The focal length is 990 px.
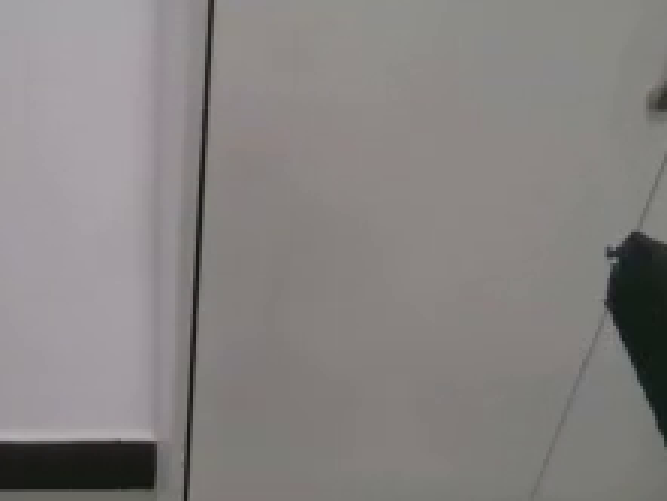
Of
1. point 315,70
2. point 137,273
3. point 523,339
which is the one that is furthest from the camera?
point 137,273

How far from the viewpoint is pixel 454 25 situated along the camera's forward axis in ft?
1.461

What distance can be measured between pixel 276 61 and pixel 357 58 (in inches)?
1.42

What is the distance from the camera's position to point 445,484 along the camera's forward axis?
25.24 inches

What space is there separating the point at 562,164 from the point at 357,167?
101 millimetres

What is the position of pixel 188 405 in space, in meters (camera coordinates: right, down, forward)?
(-0.083, 0.088, 0.551)

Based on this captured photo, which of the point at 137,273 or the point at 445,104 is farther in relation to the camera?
the point at 137,273

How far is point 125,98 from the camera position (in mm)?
709

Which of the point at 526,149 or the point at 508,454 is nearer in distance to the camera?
the point at 526,149

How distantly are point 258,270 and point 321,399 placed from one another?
10.7cm

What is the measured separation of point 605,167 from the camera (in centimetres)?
50.9

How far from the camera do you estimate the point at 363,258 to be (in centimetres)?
51.3

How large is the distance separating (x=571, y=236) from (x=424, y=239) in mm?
78

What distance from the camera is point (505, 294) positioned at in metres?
0.548

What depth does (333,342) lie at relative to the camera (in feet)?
1.787

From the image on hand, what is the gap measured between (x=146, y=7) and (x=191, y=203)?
0.261 metres

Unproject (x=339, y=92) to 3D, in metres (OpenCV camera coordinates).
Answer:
(0.000, -0.070, 0.451)

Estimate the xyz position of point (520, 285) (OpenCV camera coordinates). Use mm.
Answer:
(95, 19, 545)

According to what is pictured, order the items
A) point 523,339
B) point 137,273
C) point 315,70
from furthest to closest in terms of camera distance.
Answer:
point 137,273 > point 523,339 > point 315,70

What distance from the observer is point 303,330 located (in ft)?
1.750

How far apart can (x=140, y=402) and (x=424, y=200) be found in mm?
469

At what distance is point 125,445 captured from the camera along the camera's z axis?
908 mm
